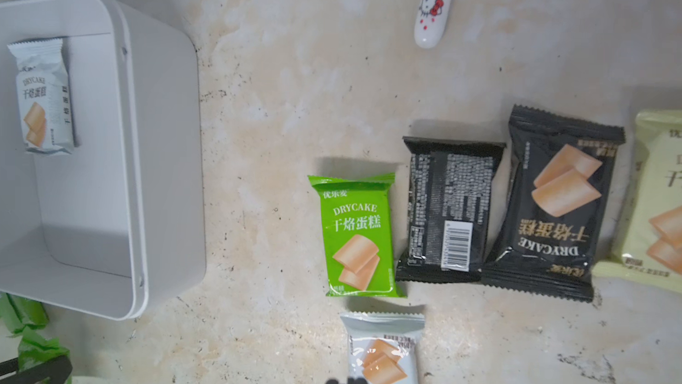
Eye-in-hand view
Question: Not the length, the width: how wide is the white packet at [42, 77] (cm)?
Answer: around 4.2 cm

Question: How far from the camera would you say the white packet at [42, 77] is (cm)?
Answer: around 23.8 cm

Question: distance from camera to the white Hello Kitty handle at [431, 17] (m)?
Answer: around 0.161 m

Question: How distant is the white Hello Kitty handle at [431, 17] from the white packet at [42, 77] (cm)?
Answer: around 28.9 cm

